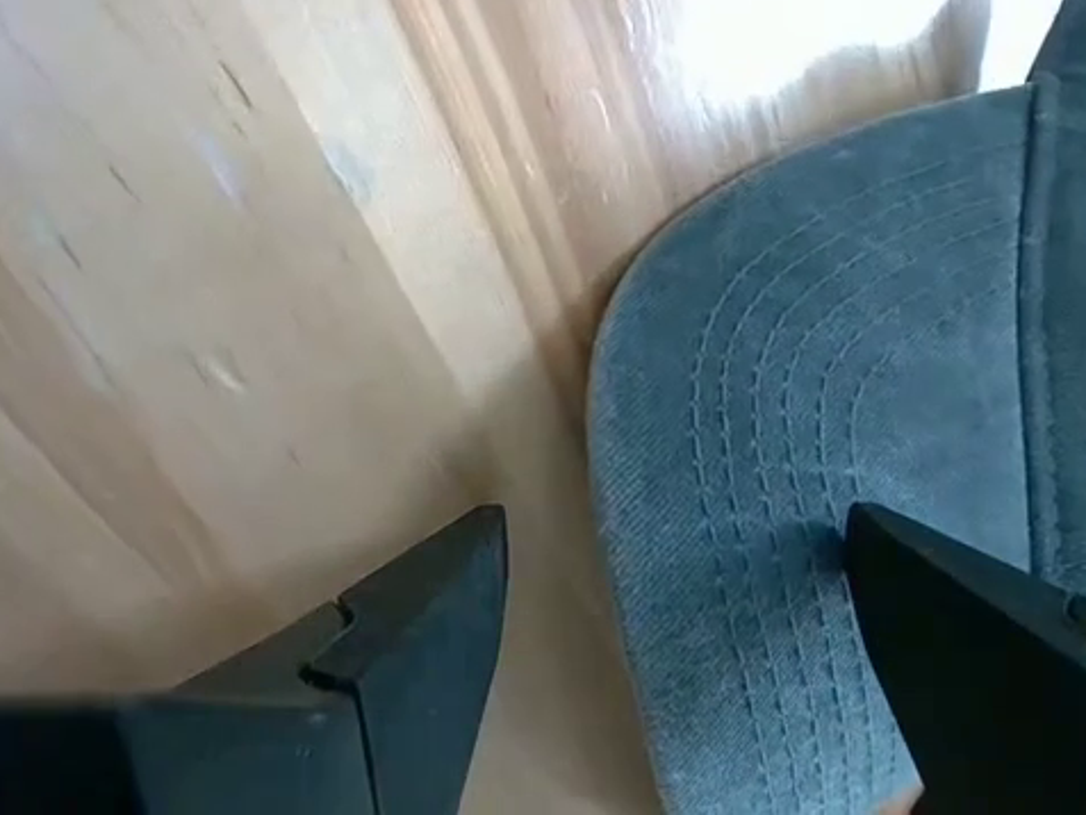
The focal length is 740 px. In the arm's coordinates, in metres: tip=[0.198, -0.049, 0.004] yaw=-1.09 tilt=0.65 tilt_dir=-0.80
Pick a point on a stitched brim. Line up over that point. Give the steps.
Stitched brim: at (788, 406)
Where the gripper would land: (668, 522)
Gap right in the image ~ 0.020 m
Gap up in the image ~ 0.018 m
Image right, in the arm's axes = (cos(yaw), sin(yaw)) = (cos(-1.09), sin(-1.09)) = (0.462, -0.887)
Image up, in the arm's axes = (-sin(yaw), cos(yaw)) = (0.887, 0.462)
Move = gap right * image right + gap up * image up = 0.020 * (0.462, -0.887) + 0.018 * (0.887, 0.462) = (0.025, -0.009) m
New position = tip + move = (0.198, -0.049) + (0.025, -0.009) = (0.223, -0.058) m
Distance to move = sqrt(0.025**2 + (-0.009)**2) = 0.027 m
Lined up before moving (within 0.02 m)? 0.027 >= 0.02, so no
